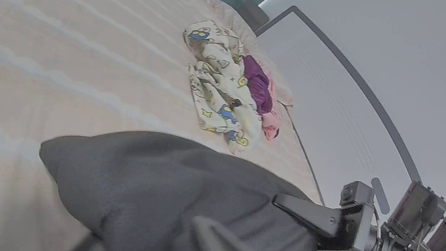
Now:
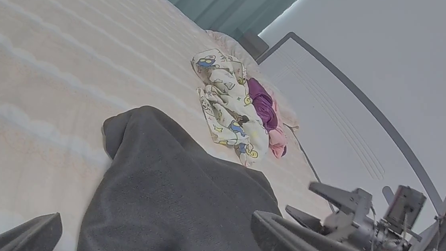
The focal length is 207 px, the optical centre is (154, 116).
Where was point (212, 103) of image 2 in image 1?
[202, 82]
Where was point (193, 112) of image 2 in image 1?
[179, 94]
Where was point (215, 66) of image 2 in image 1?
[209, 40]
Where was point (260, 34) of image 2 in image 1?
[260, 5]
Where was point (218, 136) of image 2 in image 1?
[205, 122]
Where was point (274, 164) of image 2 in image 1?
[265, 147]
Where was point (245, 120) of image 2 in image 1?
[238, 104]
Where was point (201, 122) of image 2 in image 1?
[188, 106]
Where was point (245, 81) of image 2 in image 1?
[241, 59]
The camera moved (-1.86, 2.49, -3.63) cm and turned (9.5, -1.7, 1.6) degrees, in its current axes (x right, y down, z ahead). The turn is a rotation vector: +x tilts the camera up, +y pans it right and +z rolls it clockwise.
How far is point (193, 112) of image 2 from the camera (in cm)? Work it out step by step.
Same point in image 1: (179, 94)
Lens distortion: small
Without the rotation = (179, 94) rotated by (-9.5, 1.7, -1.6) degrees = (185, 128)
Shift in y = 128 - 112 = 16 px
Pixels from centre = 128 - 116 = 12 px
Depth = (focal length × move down - pixels from centre × move ahead) / shift = (207 × 2.49 - 12 × (-3.63)) / 16 = (515.43 - (-43.56)) / 16 = 558.99 / 16 = 34.9 cm
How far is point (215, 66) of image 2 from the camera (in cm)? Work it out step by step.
Same point in image 1: (209, 40)
Lens distortion: small
Without the rotation = (209, 40) rotated by (-9.5, 1.7, -1.6) degrees = (211, 75)
Shift in y = 75 - 66 = 9 px, too small to triangulate
Depth by eye ≈ 48.1 cm
